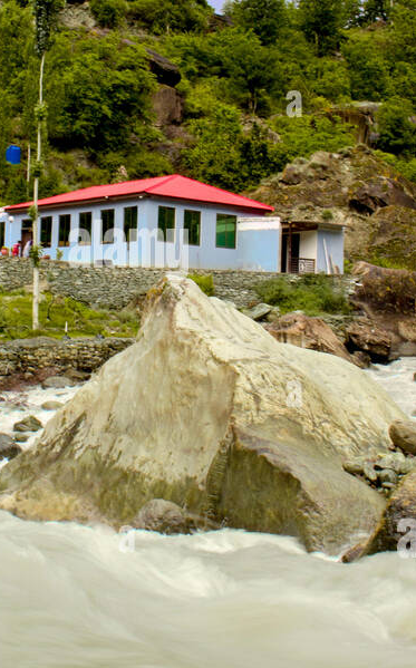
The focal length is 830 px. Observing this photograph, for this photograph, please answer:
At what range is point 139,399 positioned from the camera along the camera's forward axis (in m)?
10.3

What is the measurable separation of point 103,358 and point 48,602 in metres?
22.5

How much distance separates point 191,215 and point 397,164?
32.2 meters

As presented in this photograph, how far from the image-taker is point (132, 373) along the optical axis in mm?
10716

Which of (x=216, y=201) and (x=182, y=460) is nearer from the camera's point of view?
(x=182, y=460)

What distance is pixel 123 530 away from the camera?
8.89 metres

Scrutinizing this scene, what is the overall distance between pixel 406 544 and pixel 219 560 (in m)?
1.68

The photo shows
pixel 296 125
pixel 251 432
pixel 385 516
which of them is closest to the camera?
pixel 385 516

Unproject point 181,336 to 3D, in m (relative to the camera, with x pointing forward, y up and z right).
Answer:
(10.51, -0.02, -0.35)

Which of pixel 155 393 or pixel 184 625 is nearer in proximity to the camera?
pixel 184 625

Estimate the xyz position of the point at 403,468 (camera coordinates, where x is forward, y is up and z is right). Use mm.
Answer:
(9749, -1525, 2197)

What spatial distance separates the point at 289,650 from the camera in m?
5.83

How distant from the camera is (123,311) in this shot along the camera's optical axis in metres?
39.0

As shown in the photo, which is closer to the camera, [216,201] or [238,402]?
[238,402]

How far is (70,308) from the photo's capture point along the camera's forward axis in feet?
123

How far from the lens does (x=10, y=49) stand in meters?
65.1

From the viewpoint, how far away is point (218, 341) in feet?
34.2

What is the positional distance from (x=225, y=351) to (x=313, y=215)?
139 ft

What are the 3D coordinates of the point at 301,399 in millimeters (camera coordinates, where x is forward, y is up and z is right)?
(10227, -787, 1115)

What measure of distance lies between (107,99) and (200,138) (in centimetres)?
874

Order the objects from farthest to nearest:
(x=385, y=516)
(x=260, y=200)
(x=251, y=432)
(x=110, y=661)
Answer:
(x=260, y=200), (x=251, y=432), (x=385, y=516), (x=110, y=661)

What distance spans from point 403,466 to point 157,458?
9.23 feet

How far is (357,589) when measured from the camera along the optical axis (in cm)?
698
